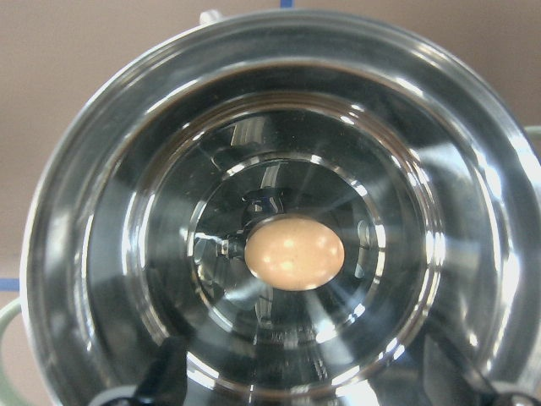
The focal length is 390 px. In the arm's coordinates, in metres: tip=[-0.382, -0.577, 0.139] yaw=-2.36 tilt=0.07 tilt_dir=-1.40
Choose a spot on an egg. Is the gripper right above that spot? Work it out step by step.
Egg: pixel (293, 253)
Spot straight below the gripper: (288, 295)
Gap right in the image: about 0.003 m
Gap up in the image: about 0.027 m
Image right, in the arm's axes = (cos(yaw), sin(yaw)) = (cos(-2.36), sin(-2.36)) = (-0.710, -0.704)
Image up, in the arm's axes = (-sin(yaw), cos(yaw)) = (0.704, -0.710)
Move = gap right * image right + gap up * image up = 0.003 * (-0.710, -0.704) + 0.027 * (0.704, -0.710) = (0.017, -0.021) m
New position = tip + move = (-0.382, -0.577) + (0.017, -0.021) = (-0.365, -0.598) m
Distance to move = sqrt(0.017^2 + (-0.021)^2) = 0.027 m
Lined up (within 0.02 m)? 0.027 >= 0.02, so no
